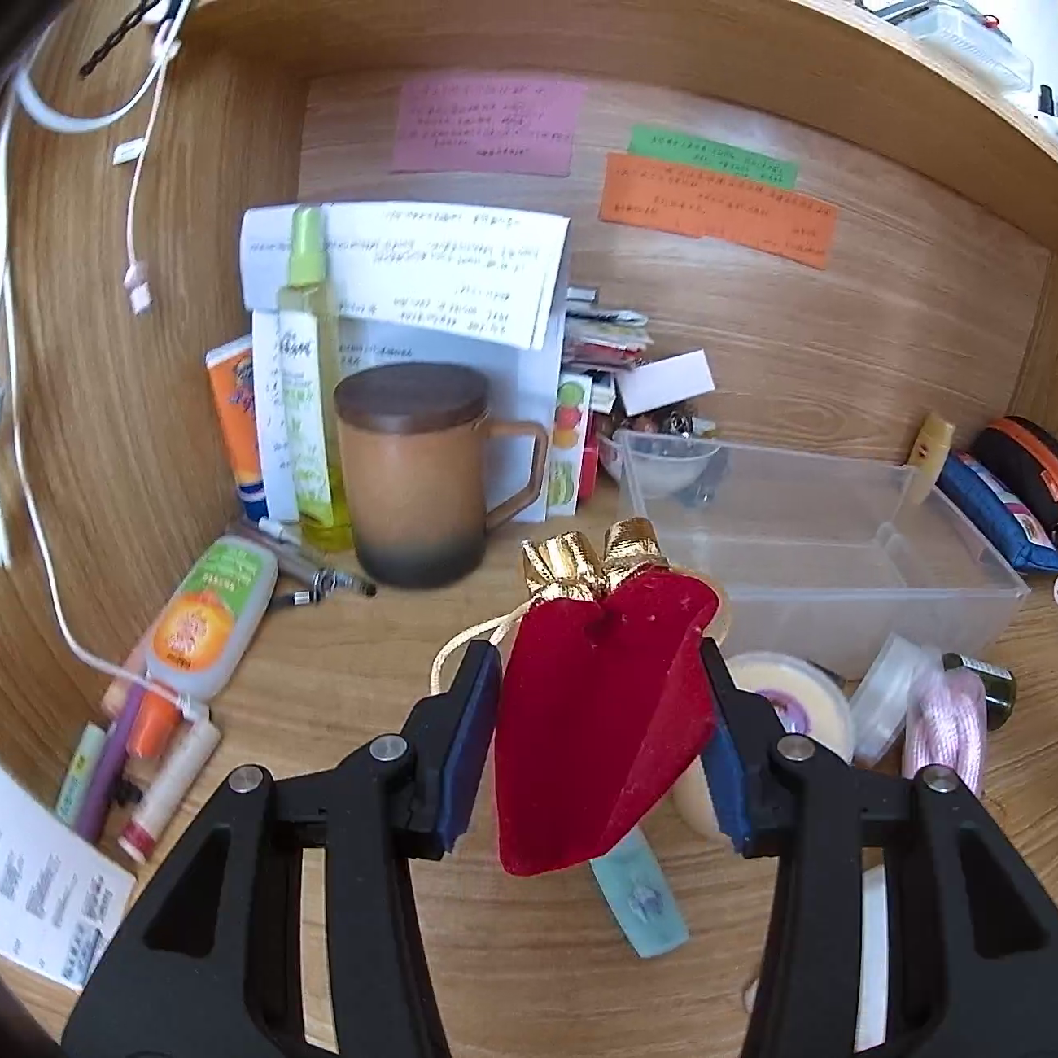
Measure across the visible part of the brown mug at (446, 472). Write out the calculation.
Physical size ≈ 12.9 cm
Endpoints: (434, 364), (459, 577)
Apparent size = sqrt((459 - 434)^2 + (577 - 364)^2) = 214 px
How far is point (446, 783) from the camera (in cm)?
7.0
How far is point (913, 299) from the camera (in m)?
0.393
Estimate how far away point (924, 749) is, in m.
0.144
